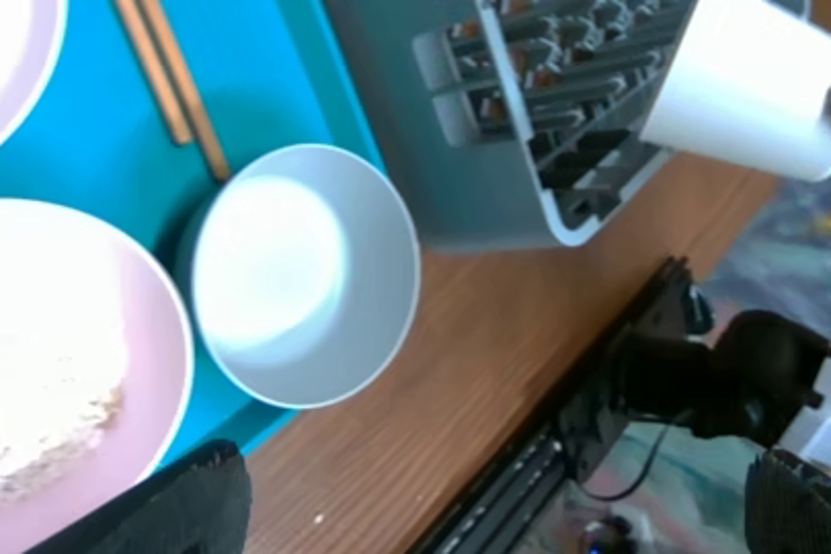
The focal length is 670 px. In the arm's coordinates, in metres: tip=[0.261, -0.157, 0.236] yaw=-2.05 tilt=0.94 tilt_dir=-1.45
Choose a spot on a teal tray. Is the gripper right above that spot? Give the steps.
Teal tray: at (91, 156)
Where the gripper would land: (37, 332)
Error right in the picture ≈ 0.022 m
Error up in the picture ≈ 0.070 m
Picture right, in the arm's axes = (cos(yaw), sin(yaw)) = (cos(-2.05), sin(-2.05)) = (-0.461, -0.887)
Picture up, in the arm's axes = (-sin(yaw), cos(yaw)) = (0.887, -0.461)
Move = error right · picture right + error up · picture up = 0.022 · (-0.461, -0.887) + 0.070 · (0.887, -0.461) = (0.052, -0.052) m
Target = tip + move = (0.261, -0.157) + (0.052, -0.052) = (0.313, -0.209) m
Length of the move = √(0.052² + (-0.052)²) = 0.074 m
Lined up (within 0.02 m)? 0.074 ≥ 0.02, so no
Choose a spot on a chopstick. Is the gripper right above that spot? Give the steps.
Chopstick: at (140, 3)
Where the gripper would land: (37, 332)
Error right in the picture ≈ 0.038 m
Error up in the picture ≈ 0.138 m
Picture right, in the arm's axes = (cos(yaw), sin(yaw)) = (cos(-2.05), sin(-2.05)) = (-0.461, -0.887)
Picture up, in the arm's axes = (-sin(yaw), cos(yaw)) = (0.887, -0.461)
Move = error right · picture right + error up · picture up = 0.038 · (-0.461, -0.887) + 0.138 · (0.887, -0.461) = (0.105, -0.097) m
Target = tip + move = (0.261, -0.157) + (0.105, -0.097) = (0.366, -0.254) m
Length of the move = √(0.105² + (-0.097)²) = 0.143 m
Lined up (within 0.02 m)? 0.143 ≥ 0.02, so no
